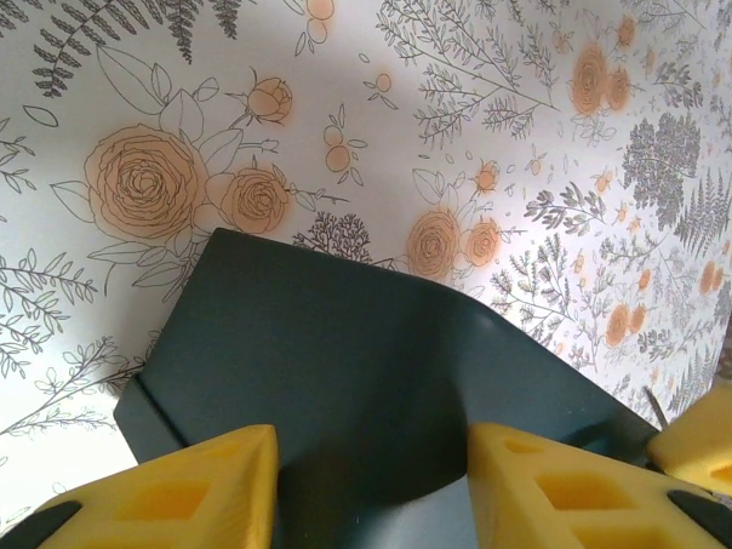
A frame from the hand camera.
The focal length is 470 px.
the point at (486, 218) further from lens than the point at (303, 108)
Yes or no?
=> yes
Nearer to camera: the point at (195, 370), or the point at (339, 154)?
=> the point at (195, 370)
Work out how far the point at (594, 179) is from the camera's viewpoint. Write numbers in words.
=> thirty-five centimetres
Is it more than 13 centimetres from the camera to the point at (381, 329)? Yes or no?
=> no
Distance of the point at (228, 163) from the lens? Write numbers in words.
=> eighteen centimetres
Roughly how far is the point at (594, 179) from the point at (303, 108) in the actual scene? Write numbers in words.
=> twenty-five centimetres
